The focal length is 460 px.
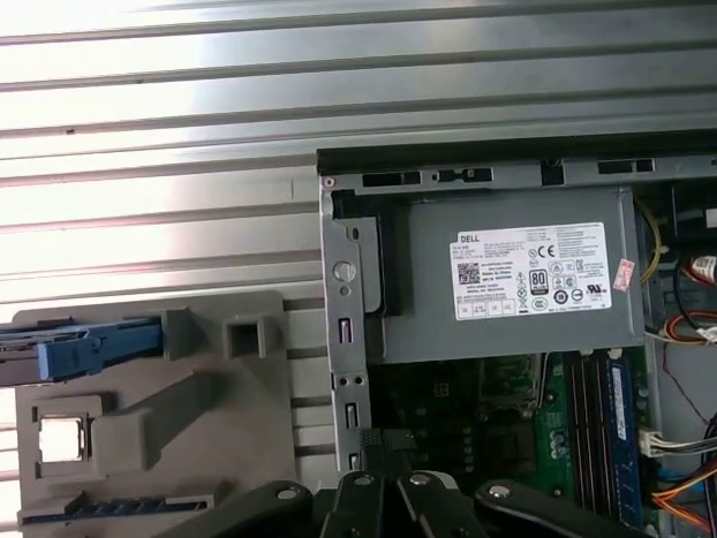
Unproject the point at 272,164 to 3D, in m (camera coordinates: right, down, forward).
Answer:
(-0.072, -0.088, 0.383)

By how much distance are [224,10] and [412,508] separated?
1.370ft

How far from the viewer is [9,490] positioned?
0.361m

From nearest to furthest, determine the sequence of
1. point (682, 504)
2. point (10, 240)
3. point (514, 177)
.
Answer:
point (514, 177)
point (682, 504)
point (10, 240)

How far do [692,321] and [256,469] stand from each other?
338 mm

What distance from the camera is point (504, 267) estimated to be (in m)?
0.223

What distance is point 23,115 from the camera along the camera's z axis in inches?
14.92

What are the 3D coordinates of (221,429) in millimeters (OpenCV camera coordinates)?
(-110, 129, 363)

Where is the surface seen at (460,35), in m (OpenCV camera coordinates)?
(0.088, -0.202, 0.395)

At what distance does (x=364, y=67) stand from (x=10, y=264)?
0.339 meters

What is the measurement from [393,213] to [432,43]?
0.247 meters

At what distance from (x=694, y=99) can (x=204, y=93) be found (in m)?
0.424

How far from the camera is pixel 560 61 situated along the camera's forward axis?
0.397m

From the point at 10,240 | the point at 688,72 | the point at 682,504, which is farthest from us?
the point at 688,72

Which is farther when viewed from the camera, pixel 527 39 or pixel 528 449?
pixel 527 39

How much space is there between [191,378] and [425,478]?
0.884 ft

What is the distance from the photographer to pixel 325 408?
37.3cm

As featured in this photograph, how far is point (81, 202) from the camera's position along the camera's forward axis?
376 mm

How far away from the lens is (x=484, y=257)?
0.731 ft

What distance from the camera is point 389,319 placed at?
0.719 ft

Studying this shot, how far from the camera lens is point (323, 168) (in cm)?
20.9

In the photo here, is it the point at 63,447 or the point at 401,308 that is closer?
the point at 401,308

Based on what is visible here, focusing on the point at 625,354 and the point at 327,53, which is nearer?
the point at 625,354
